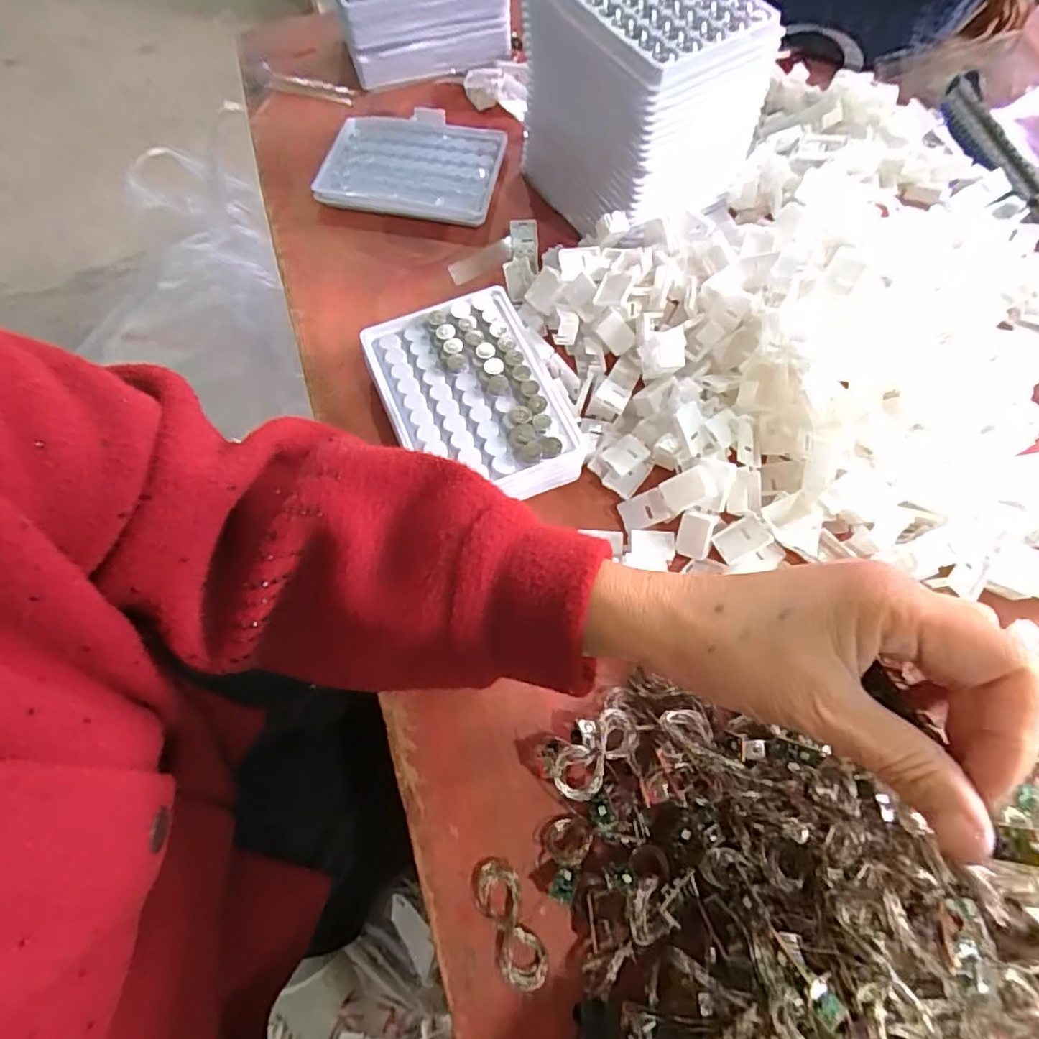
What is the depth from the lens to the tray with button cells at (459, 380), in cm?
34.0
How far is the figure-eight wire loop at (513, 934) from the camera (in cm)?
26.3
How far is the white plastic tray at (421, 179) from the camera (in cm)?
44.2
